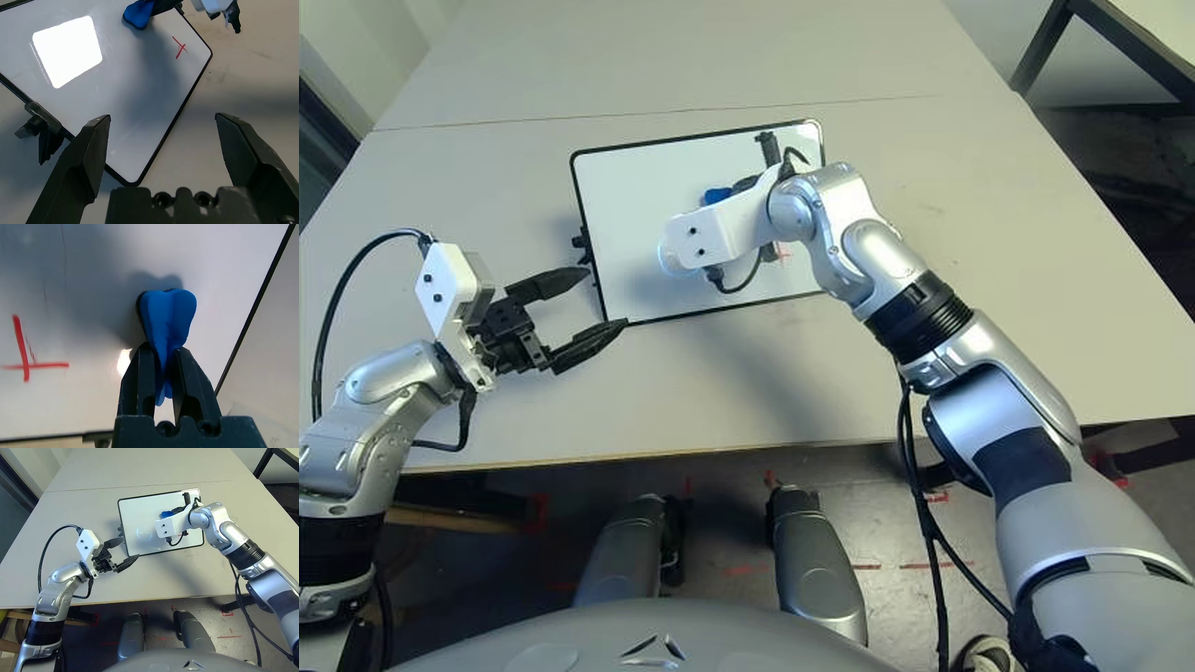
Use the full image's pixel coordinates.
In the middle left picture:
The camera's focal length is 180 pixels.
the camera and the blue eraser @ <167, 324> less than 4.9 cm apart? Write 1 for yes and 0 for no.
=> 0
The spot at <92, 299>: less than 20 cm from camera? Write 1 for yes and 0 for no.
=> 1
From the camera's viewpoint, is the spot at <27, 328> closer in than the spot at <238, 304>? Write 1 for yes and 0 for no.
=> 1
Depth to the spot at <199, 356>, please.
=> 16.0 cm
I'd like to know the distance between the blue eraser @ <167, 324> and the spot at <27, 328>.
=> 8.6 cm
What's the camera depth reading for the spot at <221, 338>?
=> 15.9 cm
